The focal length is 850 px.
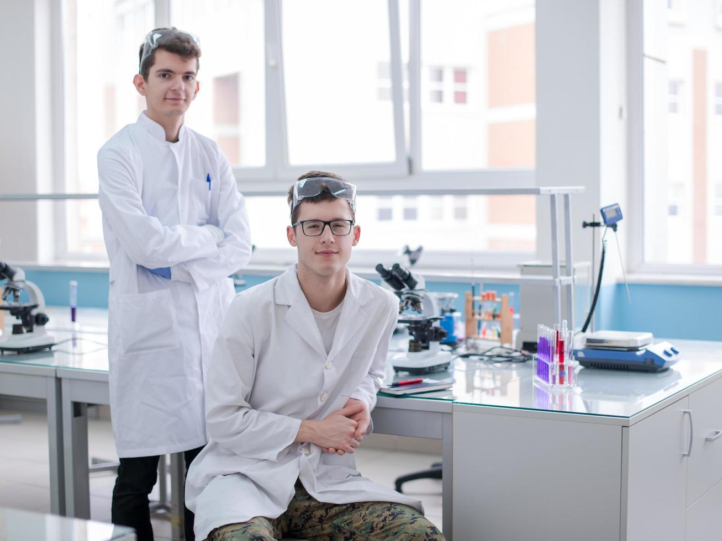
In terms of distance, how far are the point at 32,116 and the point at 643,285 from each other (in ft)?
12.4

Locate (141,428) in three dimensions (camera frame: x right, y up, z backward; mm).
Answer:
(-580, -417, -2235)

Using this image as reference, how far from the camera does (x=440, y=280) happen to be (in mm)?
4255

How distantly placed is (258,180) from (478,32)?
4.95 ft

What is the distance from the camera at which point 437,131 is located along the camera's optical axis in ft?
14.8

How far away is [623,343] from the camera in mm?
2427

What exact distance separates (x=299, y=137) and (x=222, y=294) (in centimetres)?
260

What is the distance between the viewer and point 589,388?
2.18m

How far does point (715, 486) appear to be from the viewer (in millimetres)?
2436

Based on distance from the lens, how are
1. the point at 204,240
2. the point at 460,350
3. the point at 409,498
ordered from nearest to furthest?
the point at 409,498 → the point at 204,240 → the point at 460,350

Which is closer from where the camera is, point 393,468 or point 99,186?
point 99,186

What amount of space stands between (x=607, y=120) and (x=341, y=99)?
1.57 metres

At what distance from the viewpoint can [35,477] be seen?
12.6ft

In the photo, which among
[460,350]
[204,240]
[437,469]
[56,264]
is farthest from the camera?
[56,264]

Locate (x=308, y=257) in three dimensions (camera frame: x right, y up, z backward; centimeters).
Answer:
(-12, 3, -201)

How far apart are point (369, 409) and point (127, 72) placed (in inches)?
160

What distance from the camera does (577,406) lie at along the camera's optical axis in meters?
1.96

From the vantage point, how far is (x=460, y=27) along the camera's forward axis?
4382 millimetres

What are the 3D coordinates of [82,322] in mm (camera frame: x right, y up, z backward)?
(-1199, -222, -3634)

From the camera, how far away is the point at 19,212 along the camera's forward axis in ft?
17.7

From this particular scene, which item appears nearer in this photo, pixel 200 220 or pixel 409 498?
pixel 409 498

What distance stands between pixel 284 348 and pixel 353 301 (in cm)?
21
